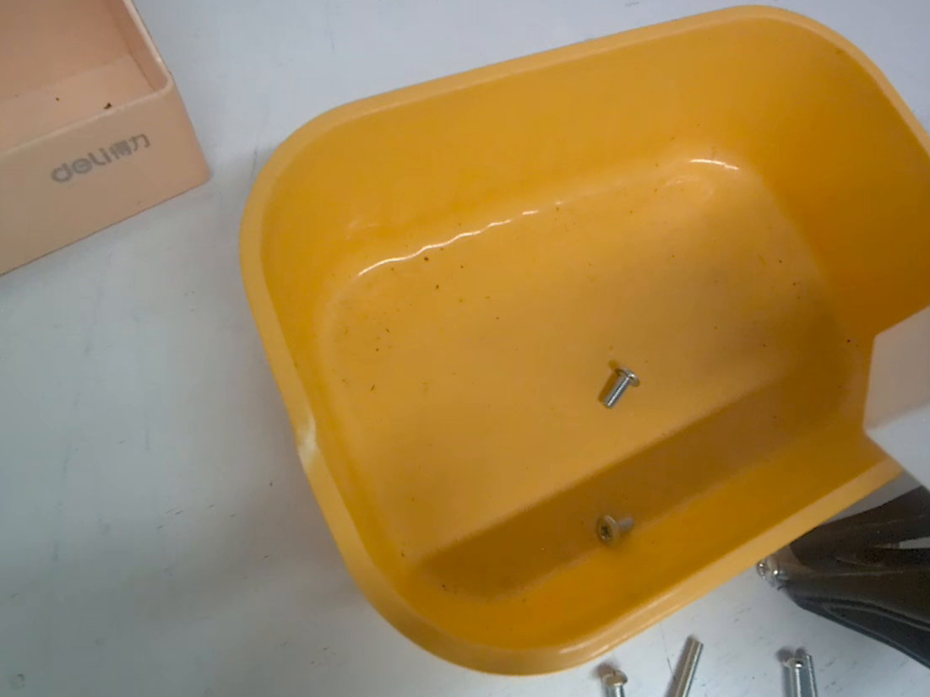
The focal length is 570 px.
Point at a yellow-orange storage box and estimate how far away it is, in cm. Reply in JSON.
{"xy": [264, 267], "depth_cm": 15.5}
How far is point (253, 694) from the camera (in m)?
0.182
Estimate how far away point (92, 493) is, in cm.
19.0
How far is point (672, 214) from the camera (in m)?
0.261
